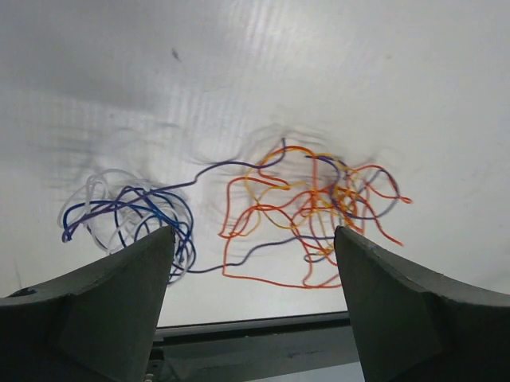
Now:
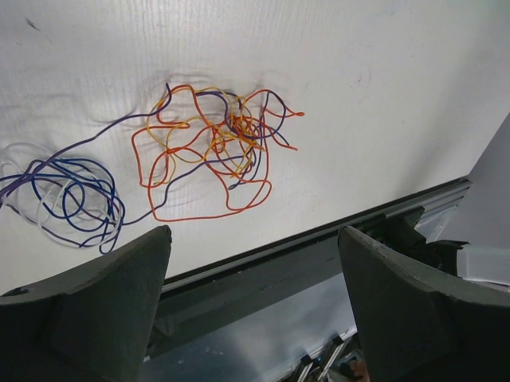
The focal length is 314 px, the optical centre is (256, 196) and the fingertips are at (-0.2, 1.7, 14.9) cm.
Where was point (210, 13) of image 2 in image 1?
[348, 78]
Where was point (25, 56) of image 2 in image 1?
[156, 83]
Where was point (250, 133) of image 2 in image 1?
[349, 209]
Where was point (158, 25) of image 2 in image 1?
[297, 80]
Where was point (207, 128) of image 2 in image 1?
[306, 192]
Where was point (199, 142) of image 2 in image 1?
[293, 206]
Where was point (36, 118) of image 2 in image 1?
[141, 143]
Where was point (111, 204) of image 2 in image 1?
[182, 246]
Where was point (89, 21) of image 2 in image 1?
[231, 61]
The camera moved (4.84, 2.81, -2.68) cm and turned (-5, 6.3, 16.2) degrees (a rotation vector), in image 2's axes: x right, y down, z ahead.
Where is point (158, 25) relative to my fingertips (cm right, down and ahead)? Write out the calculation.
In image 1: (297, 80)
Lens distortion: small
Corrected for the turn = (297, 80) rotated by (5, -6.3, -16.2) degrees = (225, 46)
Shift in x = 225 − 158 = 67 px
Pixels from centre = 225 − 256 = -31 px
Depth = (focal length × move right − pixels from centre × move ahead) ÷ shift = (314 × 4.84 − (-31) × (-2.68)) ÷ 67 = (1519.76 − 83.08) ÷ 67 = 1436.68 ÷ 67 = 21.4 cm
Right of the camera = (x − centre x) × depth ÷ focal length = (158 − 256) × 21.4 ÷ 314 = -6.7 cm
Down from the camera = (y − centre y) × depth ÷ focal length = (25 − 196) × 21.4 ÷ 314 = -11.7 cm
Offset = (right, down, depth) − fingertips = (-6.7, -11.7, 21.4) − (-0.2, 1.7, 14.9) = (-6.5, -13.4, 6.5) cm
Between the fingers? no
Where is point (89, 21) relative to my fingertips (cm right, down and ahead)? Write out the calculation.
In image 1: (231, 61)
Lens distortion: small
Corrected for the turn = (231, 61) rotated by (5, -6.3, -16.2) degrees = (151, 42)
Shift in x = 151 − 89 = 62 px
Pixels from centre = 151 − 256 = -105 px
Depth = (focal length × move right − pixels from centre × move ahead) ÷ shift = (314 × 4.84 − (-105) × (-2.68)) ÷ 62 = (1519.76 − 281.4) ÷ 62 = 1238.36 ÷ 62 = 20.0 cm
Right of the camera ≈ -10.8 cm
Down from the camera ≈ -11.3 cm
Offset = (right, down, depth) − fingertips = (-10.8, -11.3, 20.0) − (-0.2, 1.7, 14.9) = (-10.6, -13.0, 5.1) cm
Between the fingers? no
